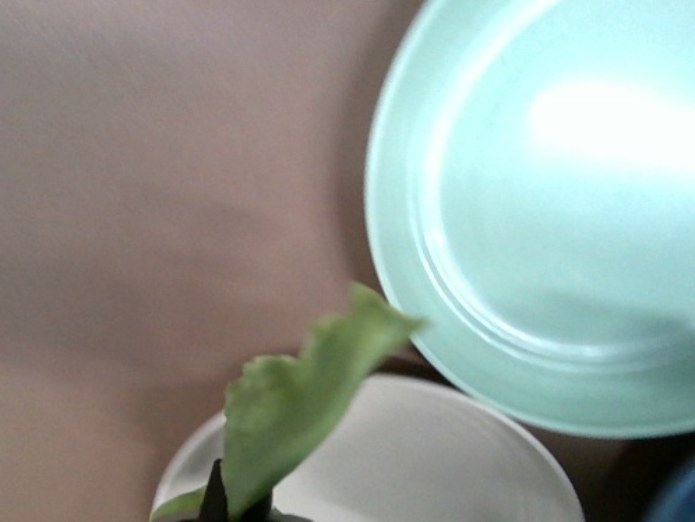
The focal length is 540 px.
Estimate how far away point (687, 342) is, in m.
0.210
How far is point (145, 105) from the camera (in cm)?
21.1
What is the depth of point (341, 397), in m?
0.127
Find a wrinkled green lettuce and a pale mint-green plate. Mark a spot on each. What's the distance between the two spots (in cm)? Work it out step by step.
Wrinkled green lettuce: at (286, 402), depth ~ 13.0 cm
Pale mint-green plate: at (543, 173), depth ~ 19.8 cm
Difference in the image plane ~ 12.0 cm
Depth difference = 19.8 - 13.0 = 6.8 cm
Total distance = sqrt(difference in the image plane**2 + depth difference**2) = sqrt(12.0**2 + 6.8**2) = 13.8 cm
